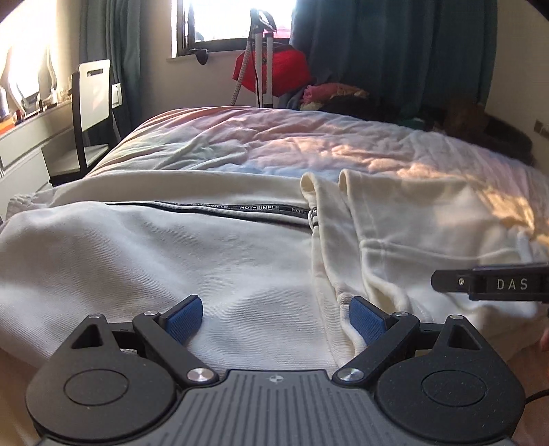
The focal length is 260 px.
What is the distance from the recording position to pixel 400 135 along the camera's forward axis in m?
0.589

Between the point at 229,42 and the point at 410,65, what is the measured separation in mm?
1263

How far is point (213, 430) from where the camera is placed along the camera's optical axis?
41 millimetres

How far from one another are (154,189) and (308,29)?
1610 millimetres

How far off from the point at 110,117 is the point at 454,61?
2.340 m

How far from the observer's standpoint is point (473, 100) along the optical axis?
1.272m

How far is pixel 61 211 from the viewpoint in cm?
18.6

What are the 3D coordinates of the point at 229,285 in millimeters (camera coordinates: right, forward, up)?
(-38, 193, -36)

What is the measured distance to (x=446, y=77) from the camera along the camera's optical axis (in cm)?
123.6

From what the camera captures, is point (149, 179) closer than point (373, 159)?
Yes

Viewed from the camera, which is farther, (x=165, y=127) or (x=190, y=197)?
(x=165, y=127)

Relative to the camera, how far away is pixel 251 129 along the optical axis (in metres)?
0.524

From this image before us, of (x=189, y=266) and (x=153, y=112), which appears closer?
(x=189, y=266)

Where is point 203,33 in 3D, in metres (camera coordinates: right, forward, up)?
(-0.557, 1.388, 1.532)

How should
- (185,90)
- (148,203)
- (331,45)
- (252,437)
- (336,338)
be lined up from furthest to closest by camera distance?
(185,90) > (331,45) > (148,203) > (336,338) > (252,437)

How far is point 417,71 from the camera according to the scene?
1272 millimetres

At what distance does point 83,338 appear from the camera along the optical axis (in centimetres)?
6.9

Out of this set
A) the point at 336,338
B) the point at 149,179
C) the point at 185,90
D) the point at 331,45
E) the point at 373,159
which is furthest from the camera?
the point at 185,90

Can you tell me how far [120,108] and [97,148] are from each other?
1.491 feet

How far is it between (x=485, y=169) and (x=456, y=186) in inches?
13.87

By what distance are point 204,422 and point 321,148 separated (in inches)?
19.49

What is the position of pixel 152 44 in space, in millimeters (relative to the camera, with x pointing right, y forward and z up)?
(-930, 1301, 1437)

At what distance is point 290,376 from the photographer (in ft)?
0.199
